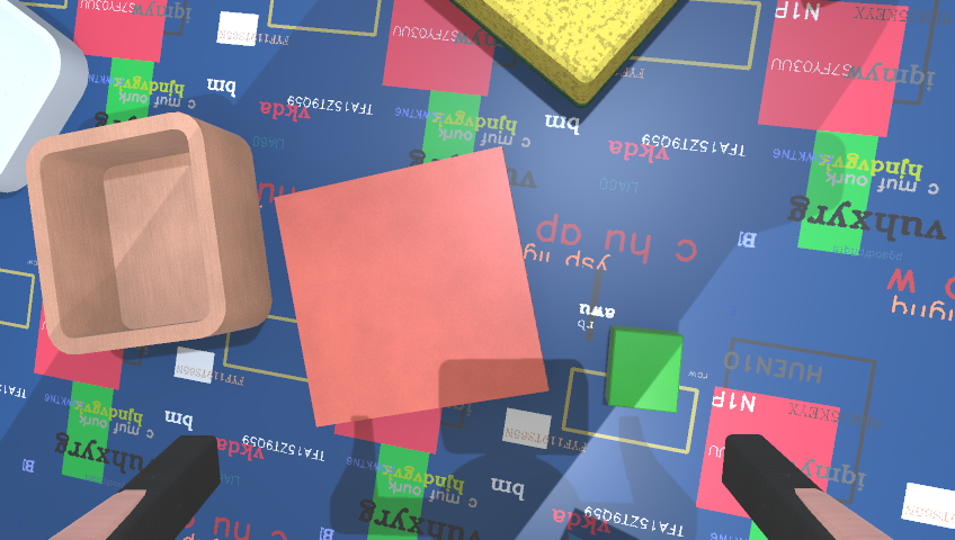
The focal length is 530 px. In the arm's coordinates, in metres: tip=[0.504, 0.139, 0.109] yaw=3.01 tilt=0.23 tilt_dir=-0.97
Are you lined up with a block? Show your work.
Block: pixel (643, 368)
Going straight down, the gripper lands at: (515, 357)
Offset right in the image ≈ 0.050 m
Offset up in the image ≈ -0.002 m
Image right, in the arm's axes = (cos(yaw), sin(yaw)) = (cos(3.01), sin(3.01)) = (-0.991, 0.131)
Image up, in the arm's axes = (-sin(yaw), cos(yaw)) = (-0.131, -0.991)
Move = offset right × image right + offset up × image up = 0.050 × (-0.991, 0.131) + (-0.002) × (-0.131, -0.991) = (-0.049, 0.009) m
Target = tip + move = (0.504, 0.139) + (-0.049, 0.009) = (0.455, 0.148) m
Length of the move = √((-0.049)² + 0.009²) = 0.050 m
Lined up (within 0.02 m)? 0.050 ≥ 0.02, so no
